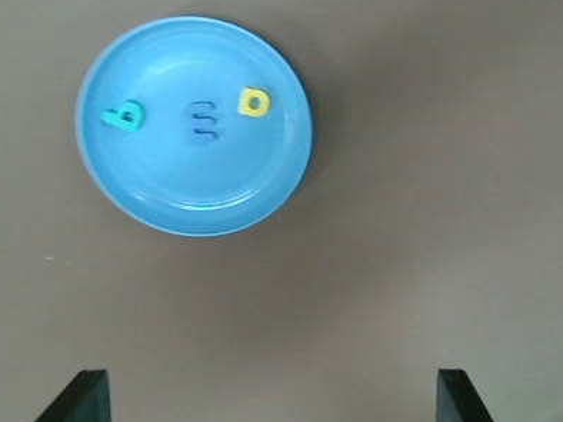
How far across, left or right, is the blue plate at [196, 122] from the jaws, in mm? left: 90
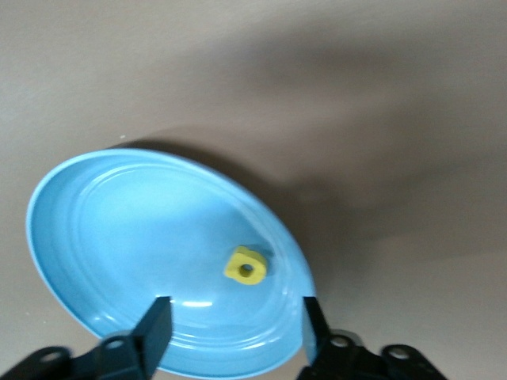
How far across, left or right, is the blue plate at [131, 226] from the jaws, in mm? left: 74
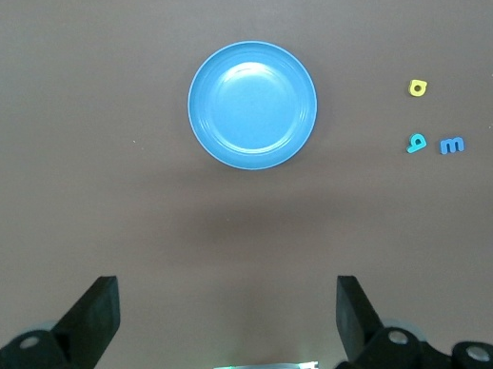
How far across, left or right, is the blue plate at [252, 98] from the jaws, in mm? right: 10
